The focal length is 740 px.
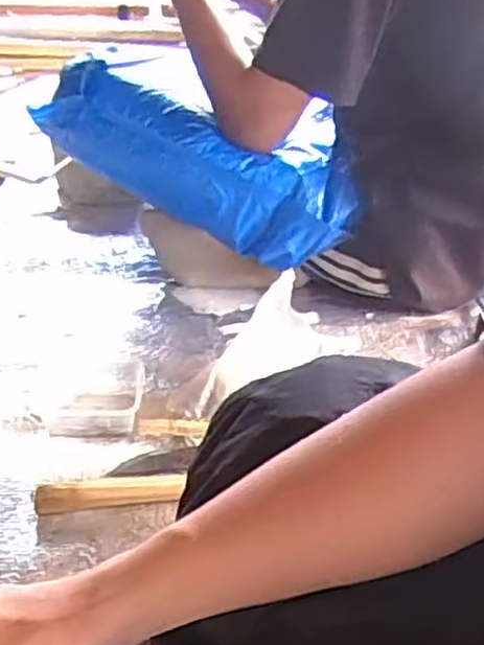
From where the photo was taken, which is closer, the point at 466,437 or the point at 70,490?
the point at 466,437

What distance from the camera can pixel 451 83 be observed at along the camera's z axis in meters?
0.766

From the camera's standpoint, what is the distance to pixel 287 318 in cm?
80.2

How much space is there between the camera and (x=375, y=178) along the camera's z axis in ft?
2.721

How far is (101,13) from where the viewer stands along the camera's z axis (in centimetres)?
167.2

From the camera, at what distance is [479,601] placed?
363mm

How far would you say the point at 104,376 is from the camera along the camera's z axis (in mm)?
798

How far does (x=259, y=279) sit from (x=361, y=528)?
24.14 inches

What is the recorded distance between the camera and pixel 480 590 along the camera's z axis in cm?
36.5

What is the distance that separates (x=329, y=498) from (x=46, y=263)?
0.732 m

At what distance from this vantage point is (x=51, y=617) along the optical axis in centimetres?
36.2

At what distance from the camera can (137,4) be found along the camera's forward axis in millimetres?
1635

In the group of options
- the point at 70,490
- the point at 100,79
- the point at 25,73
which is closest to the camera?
the point at 70,490

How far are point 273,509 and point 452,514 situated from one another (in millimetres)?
86

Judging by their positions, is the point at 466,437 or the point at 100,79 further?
the point at 100,79

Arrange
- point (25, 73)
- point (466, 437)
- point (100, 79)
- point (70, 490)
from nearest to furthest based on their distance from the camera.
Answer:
1. point (466, 437)
2. point (70, 490)
3. point (100, 79)
4. point (25, 73)

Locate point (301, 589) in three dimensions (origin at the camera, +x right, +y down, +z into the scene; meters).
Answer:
(0.030, 0.136, 0.369)

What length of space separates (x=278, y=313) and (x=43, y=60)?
121.1 centimetres

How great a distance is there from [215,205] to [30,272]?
29.4cm

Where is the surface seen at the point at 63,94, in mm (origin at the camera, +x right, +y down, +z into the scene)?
(-194, -247, 819)

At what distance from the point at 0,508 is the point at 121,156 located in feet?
1.359

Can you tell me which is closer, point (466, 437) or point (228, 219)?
point (466, 437)

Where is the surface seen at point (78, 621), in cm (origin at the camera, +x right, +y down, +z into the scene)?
(-8.0, 14.8, 35.8)
